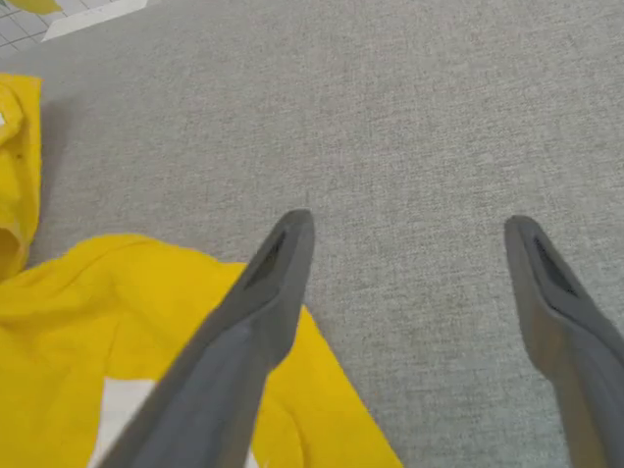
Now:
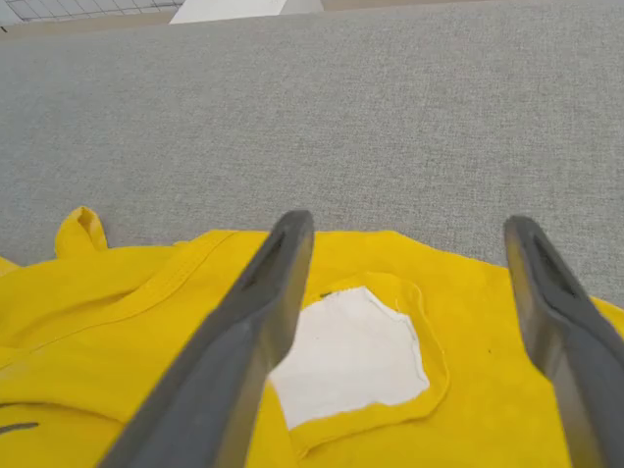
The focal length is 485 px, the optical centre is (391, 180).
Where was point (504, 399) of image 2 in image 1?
hidden
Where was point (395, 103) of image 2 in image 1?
[163, 80]
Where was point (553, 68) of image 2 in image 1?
[317, 8]
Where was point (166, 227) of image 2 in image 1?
out of view
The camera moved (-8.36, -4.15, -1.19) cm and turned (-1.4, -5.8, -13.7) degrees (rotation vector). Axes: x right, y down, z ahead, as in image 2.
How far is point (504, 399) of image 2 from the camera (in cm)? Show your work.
Match in image 1: hidden, so can't triangulate
Depth by eye ≈ 17.1 cm
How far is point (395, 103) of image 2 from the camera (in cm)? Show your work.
Match in image 1: (163, 80)
Lens distortion: small
With the camera's turn undone = (163, 80) rotated by (1.4, 5.8, 13.7) degrees = (249, 28)
Shift in x = 249 − 395 = -146 px
Pixels from centre = 249 − 391 = -142 px
Depth = (focal length × move right − pixels from centre × move ahead) ÷ shift = (485 × (-8.36) − (-142) × (-1.19)) ÷ (-146) = (-4054.6 − 168.98) ÷ (-146) = -4223.58 ÷ (-146) = 28.9 cm
